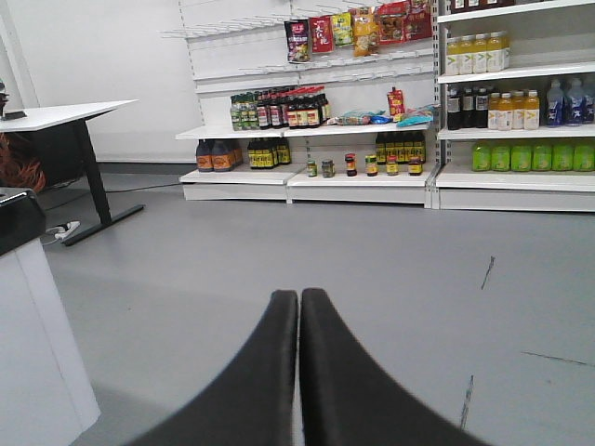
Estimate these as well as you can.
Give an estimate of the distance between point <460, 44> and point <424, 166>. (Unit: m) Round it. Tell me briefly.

Roughly 0.8 m.

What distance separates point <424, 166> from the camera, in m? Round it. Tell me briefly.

Depth: 2.8 m.

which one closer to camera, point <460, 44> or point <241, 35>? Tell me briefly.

Point <460, 44> is closer.

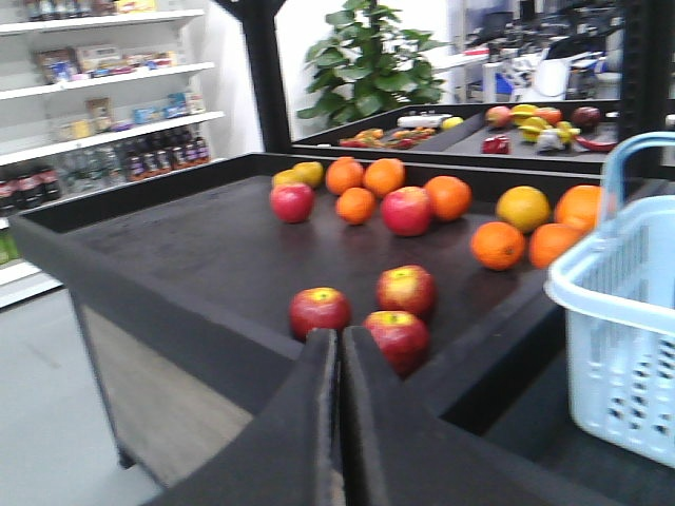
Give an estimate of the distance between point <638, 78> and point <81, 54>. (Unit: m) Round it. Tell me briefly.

Roughly 2.9 m.

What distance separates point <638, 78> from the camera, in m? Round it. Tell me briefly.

Depth: 0.9 m.

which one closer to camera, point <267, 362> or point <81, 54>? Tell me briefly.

Point <267, 362> is closer.

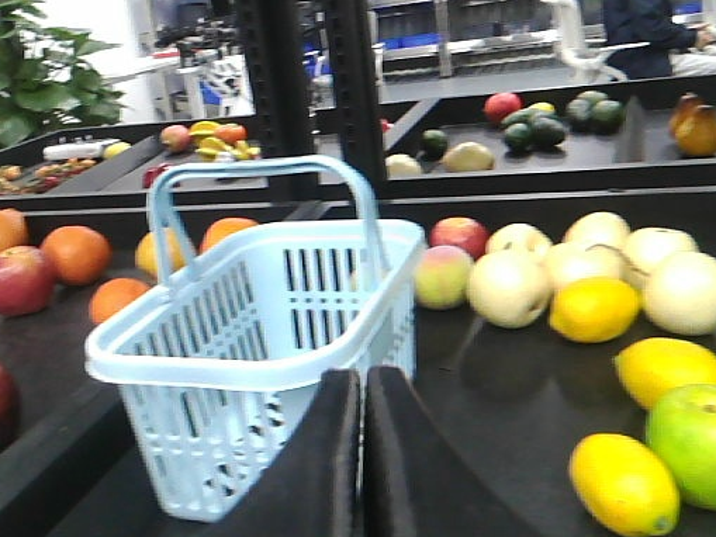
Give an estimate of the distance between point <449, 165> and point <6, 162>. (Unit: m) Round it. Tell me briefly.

Roughly 1.3 m.

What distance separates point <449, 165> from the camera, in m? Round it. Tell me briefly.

Depth: 1.2 m.

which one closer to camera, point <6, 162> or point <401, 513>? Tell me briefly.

Point <401, 513> is closer.

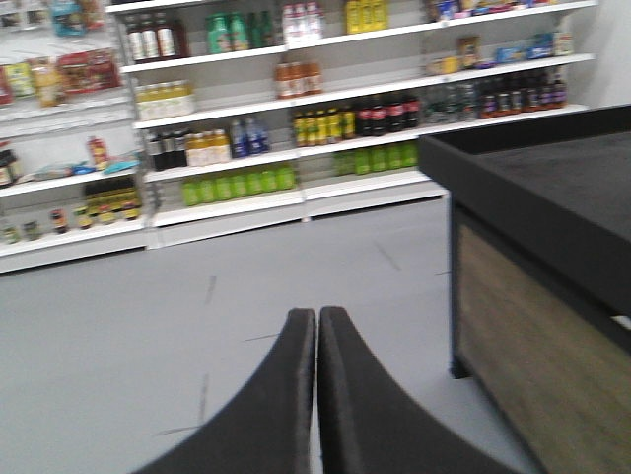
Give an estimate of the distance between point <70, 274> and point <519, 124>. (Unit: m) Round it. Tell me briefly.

Roughly 2.4 m.

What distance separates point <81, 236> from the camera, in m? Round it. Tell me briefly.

Depth: 2.8 m.

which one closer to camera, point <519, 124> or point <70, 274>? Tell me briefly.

Point <519, 124> is closer.

